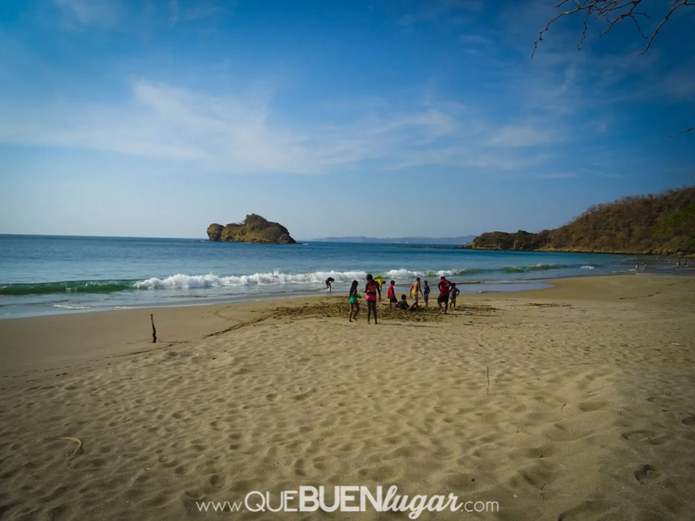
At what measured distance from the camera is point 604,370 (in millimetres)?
5984

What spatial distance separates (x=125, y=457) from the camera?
13.7 ft

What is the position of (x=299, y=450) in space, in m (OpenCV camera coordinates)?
(-0.53, 2.12, 4.21)

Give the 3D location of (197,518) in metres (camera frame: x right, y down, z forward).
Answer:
(-1.26, 2.18, 3.19)

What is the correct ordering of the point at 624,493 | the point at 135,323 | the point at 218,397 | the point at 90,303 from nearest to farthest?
the point at 624,493 → the point at 218,397 → the point at 135,323 → the point at 90,303

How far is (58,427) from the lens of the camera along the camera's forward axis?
16.3 feet

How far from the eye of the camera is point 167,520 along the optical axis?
317 cm

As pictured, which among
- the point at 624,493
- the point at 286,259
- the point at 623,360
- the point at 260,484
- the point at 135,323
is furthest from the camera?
the point at 286,259

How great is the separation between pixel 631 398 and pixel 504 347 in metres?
3.97

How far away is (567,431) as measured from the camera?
4.07 metres

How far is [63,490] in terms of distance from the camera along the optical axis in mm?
3639

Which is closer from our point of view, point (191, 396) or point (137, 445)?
point (137, 445)

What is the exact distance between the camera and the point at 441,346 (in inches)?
342

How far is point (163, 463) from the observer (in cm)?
406

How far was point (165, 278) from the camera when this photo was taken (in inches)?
1078

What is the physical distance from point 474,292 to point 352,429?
20866 mm

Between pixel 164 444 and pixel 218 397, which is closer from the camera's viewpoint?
pixel 164 444

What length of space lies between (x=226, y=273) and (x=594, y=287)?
2835 centimetres

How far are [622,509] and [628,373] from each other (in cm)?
363

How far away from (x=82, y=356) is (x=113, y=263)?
116 feet

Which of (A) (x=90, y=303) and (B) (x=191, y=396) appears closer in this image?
(B) (x=191, y=396)

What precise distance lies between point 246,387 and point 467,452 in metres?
3.79

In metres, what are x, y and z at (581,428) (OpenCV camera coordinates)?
(2.54, 1.82, 4.10)
